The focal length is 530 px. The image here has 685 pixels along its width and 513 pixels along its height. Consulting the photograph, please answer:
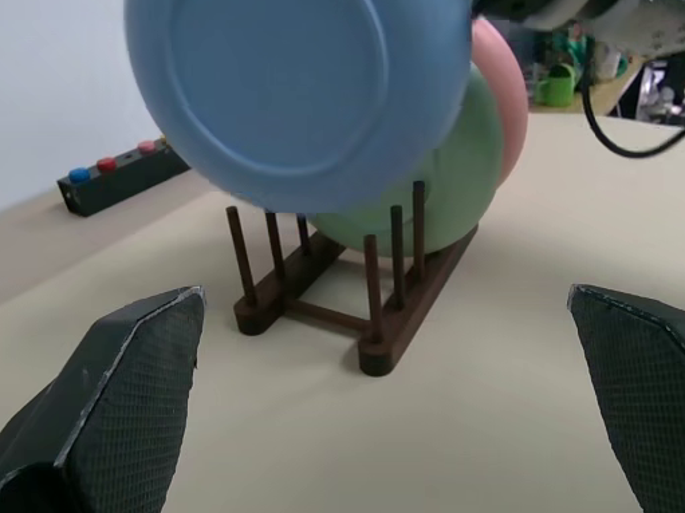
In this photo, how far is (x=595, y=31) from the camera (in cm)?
28.2

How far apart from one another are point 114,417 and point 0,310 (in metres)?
0.455

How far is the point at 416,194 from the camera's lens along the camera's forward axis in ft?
1.199

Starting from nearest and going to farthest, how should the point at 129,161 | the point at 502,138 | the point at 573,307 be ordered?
the point at 573,307, the point at 502,138, the point at 129,161

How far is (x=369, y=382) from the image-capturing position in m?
0.330

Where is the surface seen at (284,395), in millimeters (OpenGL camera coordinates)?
(-35, -86, -326)

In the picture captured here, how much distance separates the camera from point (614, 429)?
0.086 meters

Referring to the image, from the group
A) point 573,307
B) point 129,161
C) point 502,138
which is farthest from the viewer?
point 129,161

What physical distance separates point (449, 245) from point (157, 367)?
0.374 meters

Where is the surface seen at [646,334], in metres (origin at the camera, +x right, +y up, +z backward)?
(0.045, -0.011, -0.077)

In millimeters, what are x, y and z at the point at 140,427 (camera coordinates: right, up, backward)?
(-27, -23, -71)

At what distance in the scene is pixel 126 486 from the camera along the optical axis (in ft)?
0.219

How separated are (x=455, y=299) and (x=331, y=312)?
9.4 centimetres

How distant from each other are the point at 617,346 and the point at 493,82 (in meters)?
0.328

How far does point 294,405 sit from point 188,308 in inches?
9.40

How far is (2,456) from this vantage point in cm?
5.7

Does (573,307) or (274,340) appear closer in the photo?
(573,307)

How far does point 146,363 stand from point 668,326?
2.90 inches

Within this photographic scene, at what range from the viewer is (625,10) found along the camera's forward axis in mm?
263

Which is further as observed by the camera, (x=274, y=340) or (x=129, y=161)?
(x=129, y=161)

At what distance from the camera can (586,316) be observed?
0.096 meters

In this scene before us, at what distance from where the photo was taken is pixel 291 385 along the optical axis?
0.333 m
